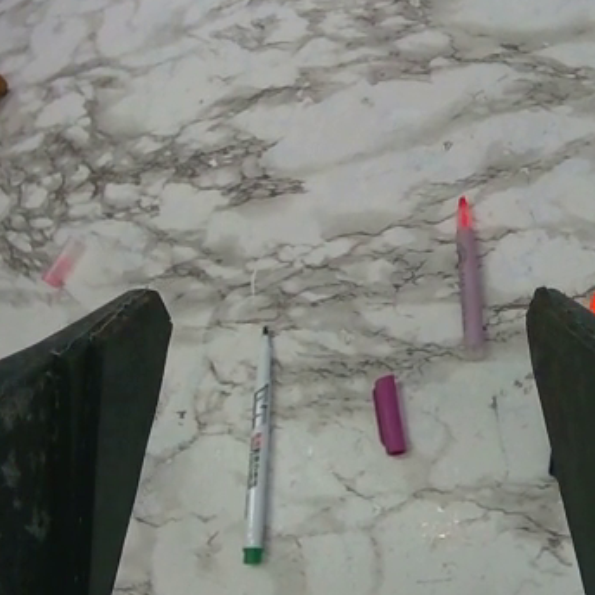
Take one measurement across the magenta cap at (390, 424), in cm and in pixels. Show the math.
Physical size ≈ 4.3 cm
Opposite edges: (382, 375), (395, 453)
Size in the image = √((395 - 382)² + (453 - 375)²) = 79 px
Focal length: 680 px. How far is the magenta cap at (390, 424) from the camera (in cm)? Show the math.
Depth = focal length × physical size / size in the image = 680 × 4.3 / 79 = 37.0 cm
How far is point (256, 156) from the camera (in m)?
0.515
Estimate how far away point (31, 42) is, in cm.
71.1
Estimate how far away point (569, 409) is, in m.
0.116
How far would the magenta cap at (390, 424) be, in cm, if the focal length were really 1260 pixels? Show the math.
Depth = focal length × physical size / size in the image = 1260 × 4.3 / 79 = 68.6 cm
